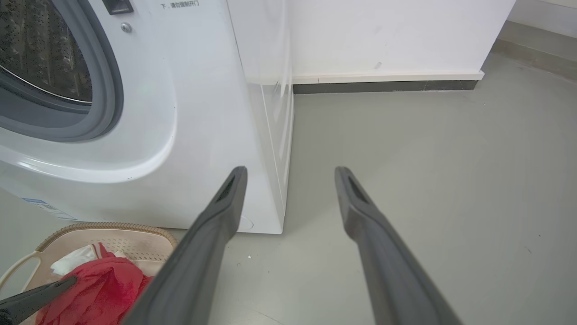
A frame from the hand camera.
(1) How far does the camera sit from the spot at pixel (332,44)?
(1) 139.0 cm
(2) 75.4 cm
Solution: 2
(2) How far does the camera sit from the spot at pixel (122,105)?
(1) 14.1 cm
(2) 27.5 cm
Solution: 2
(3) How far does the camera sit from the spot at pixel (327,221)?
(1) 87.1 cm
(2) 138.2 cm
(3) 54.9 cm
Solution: 3
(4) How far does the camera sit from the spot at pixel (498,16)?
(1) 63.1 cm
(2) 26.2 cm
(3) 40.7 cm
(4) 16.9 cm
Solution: 1
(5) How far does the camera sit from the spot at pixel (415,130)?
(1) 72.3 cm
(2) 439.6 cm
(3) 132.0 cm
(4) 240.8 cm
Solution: 1
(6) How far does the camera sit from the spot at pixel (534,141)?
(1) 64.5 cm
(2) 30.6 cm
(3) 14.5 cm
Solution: 1
